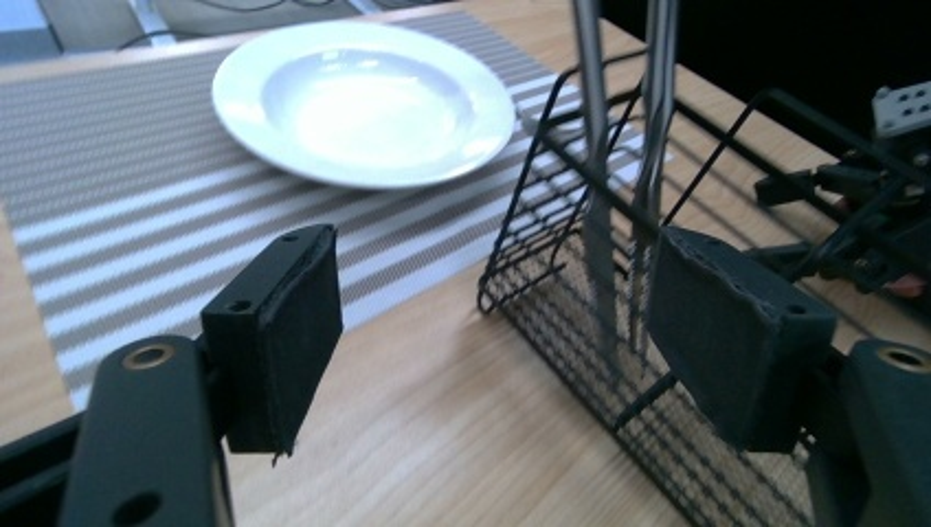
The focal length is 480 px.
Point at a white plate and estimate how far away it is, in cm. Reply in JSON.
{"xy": [363, 104], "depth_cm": 37.9}
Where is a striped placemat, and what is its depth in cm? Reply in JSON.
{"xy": [146, 207], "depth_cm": 28.2}
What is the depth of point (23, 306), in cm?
23.0
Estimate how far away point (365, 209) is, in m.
0.31
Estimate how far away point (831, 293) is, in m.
0.34
